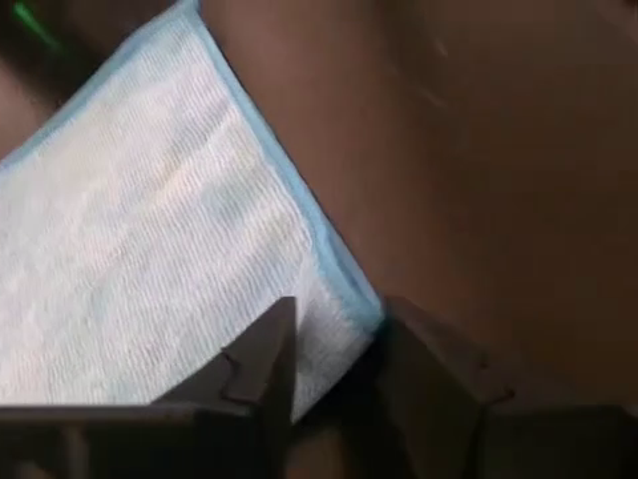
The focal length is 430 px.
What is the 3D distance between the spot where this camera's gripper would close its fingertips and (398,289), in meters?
0.022

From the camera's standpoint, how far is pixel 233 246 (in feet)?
0.491

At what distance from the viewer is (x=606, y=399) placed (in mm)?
94

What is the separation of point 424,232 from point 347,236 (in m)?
0.024

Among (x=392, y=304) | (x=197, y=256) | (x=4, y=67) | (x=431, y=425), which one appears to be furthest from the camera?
(x=4, y=67)

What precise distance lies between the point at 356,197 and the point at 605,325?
75mm

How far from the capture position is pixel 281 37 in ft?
0.621

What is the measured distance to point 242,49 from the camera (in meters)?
0.196

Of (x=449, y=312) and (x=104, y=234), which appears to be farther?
(x=104, y=234)

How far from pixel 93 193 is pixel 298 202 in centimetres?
10.5

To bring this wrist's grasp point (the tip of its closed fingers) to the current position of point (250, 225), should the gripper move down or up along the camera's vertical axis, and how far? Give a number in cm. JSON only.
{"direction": "up", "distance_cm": 2.5}

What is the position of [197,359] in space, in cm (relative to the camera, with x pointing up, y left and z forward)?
(-3.9, 3.9, 13.7)

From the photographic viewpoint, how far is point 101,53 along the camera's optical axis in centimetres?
24.6

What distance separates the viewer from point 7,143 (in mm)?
243

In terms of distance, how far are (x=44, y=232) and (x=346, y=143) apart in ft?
0.478

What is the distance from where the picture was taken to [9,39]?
0.308 metres

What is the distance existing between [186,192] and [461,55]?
0.113 metres

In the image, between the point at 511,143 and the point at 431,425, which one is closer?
the point at 431,425

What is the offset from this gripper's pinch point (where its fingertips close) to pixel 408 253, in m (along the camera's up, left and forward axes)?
(0.016, -0.020, 0.016)

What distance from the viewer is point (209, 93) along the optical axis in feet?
0.616

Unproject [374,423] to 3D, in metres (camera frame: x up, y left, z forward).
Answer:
(-0.047, -0.014, 0.109)

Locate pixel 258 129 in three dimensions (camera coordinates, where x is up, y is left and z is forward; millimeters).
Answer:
(43, 24, 168)

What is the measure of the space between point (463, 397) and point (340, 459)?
0.056 metres

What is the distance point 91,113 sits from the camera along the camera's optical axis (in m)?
0.216

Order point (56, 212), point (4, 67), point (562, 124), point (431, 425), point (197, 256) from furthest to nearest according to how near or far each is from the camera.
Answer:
point (4, 67), point (56, 212), point (197, 256), point (562, 124), point (431, 425)

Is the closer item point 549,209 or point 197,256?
point 549,209

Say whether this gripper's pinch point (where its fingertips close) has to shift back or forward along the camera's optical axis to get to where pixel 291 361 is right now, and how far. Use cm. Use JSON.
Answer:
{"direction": "back", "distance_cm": 2.1}
